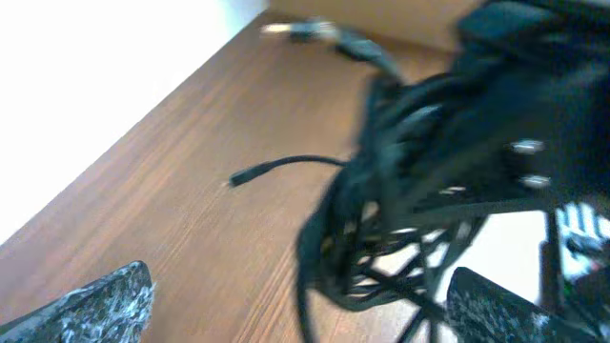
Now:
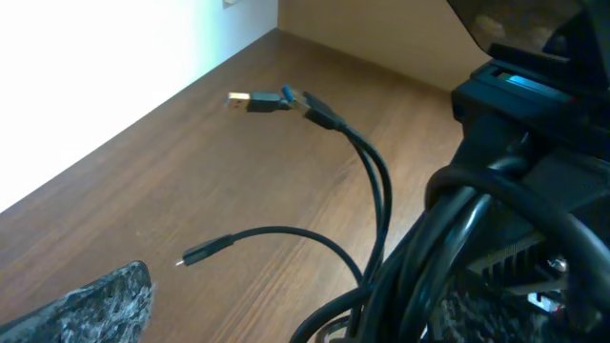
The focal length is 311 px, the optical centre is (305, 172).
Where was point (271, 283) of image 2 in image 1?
[291, 272]
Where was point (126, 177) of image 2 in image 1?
[132, 181]
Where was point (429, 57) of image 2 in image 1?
[431, 17]
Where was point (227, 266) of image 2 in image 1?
[244, 259]
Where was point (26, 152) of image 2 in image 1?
[28, 168]
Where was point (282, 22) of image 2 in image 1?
[272, 2]
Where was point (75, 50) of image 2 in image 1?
[60, 56]
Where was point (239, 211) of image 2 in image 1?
[250, 202]
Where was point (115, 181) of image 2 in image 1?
[122, 186]
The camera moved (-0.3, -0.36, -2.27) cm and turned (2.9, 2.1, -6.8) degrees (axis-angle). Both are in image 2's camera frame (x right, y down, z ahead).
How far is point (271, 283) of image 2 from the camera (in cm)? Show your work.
In image 1: (291, 272)
Lens distortion: small
Corrected for the turn = (291, 272) rotated by (-2.9, -2.1, 6.8) degrees = (266, 287)
Disparity in x = 266 - 271 = -5 px, too small to triangulate
Depth by eye ≈ 44.3 cm
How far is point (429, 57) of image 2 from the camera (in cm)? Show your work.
In image 1: (431, 17)
Lens distortion: small
Corrected for the turn = (431, 17) rotated by (-2.9, -2.1, 6.8) degrees = (431, 53)
Disparity in y = 53 - 57 = -4 px, too small to triangulate
Depth by eye ≈ 79.3 cm
